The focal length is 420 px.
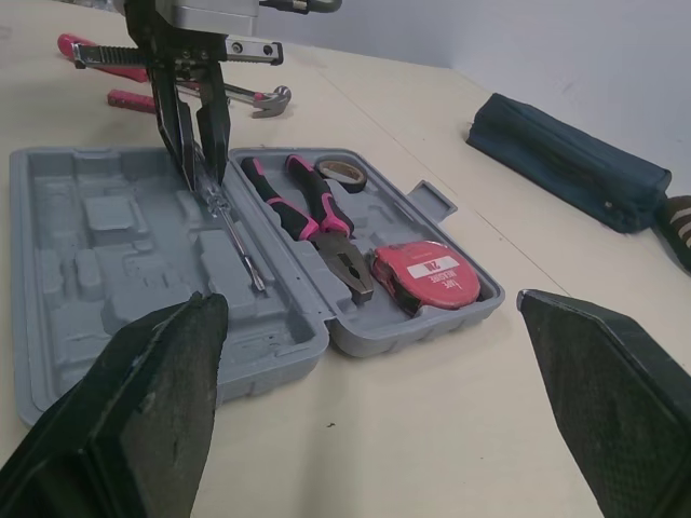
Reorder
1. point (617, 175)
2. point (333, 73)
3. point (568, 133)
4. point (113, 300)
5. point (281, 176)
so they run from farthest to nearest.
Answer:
point (333, 73) > point (568, 133) > point (617, 175) > point (281, 176) > point (113, 300)

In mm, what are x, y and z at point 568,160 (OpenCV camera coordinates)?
(258, -114, 484)

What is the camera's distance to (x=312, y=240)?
0.26 metres

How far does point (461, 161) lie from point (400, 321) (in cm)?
32.2

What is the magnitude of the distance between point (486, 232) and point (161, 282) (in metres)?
0.27

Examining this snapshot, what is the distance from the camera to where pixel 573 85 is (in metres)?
0.72

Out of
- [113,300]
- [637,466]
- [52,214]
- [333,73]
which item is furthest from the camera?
[333,73]

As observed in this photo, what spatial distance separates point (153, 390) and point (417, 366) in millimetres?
182

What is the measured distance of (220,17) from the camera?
19.6 centimetres

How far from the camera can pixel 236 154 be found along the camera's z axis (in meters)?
0.32

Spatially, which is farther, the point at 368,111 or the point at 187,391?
the point at 368,111

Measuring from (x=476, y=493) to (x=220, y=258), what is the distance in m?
0.17

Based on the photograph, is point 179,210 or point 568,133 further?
point 568,133

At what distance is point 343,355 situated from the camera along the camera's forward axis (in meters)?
0.22

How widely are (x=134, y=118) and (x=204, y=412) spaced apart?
1.186ft

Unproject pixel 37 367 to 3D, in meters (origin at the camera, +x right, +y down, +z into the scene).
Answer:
(-0.115, 0.041, 0.156)

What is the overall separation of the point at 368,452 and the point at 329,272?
0.326ft

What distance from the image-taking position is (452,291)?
0.815 ft

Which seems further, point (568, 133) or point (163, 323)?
point (568, 133)

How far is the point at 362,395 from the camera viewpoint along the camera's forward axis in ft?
0.67

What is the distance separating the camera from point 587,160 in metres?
0.47

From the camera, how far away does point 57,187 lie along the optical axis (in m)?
0.26

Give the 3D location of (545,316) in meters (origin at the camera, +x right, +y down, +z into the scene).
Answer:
(0.042, 0.012, 0.088)
